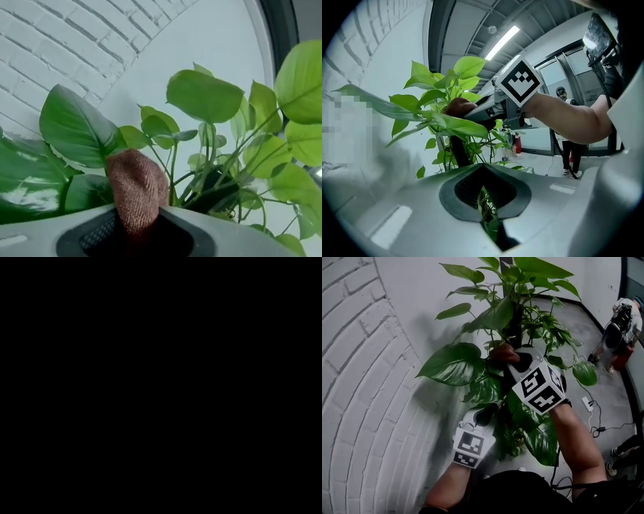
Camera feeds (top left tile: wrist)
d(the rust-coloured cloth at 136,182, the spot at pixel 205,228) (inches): 2.3
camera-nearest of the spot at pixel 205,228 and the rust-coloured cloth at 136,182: spot at pixel 205,228
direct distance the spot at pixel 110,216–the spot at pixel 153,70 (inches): 16.6
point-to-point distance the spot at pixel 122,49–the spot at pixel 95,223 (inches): 16.0
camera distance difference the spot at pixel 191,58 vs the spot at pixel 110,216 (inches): 16.0
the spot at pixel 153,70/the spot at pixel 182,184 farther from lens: spot at pixel 182,184
